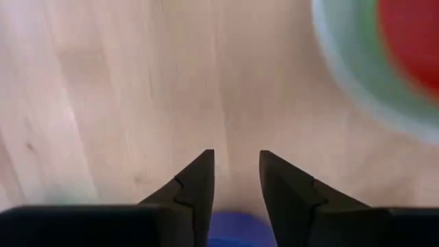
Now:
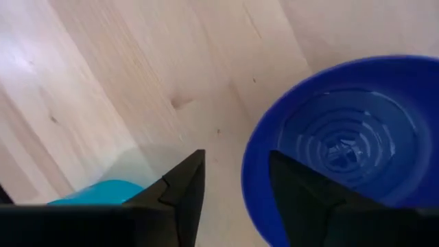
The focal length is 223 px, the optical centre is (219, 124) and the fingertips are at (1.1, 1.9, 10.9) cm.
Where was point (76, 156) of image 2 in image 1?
[39, 179]
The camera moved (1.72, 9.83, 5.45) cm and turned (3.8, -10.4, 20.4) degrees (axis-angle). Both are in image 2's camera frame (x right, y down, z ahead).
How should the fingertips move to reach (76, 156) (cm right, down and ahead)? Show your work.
Same point in image 1: (39, 179)
Lens distortion: small
Without the rotation = (39, 179) rotated by (-3.8, 10.4, -20.4) degrees = (123, 236)
Disparity in y = 236 − 156 = 80 px
Pixels from centre = 236 − 124 = 112 px
Depth = (focal length × move down − pixels from centre × move ahead) ÷ disparity = (223 × 9.83 − 112 × 5.45) ÷ 80 = (2192.09 − 610.4) ÷ 80 = 1581.69 ÷ 80 = 19.8 cm
Right of the camera ≈ -12.9 cm
Down from the camera ≈ 2.8 cm
From the fingertips = (right, down, depth) − fingertips = (-12.9, 2.8, 19.8) − (1.1, 1.9, 10.9) = (-14.0, 0.9, 8.9) cm
Between the fingers? no
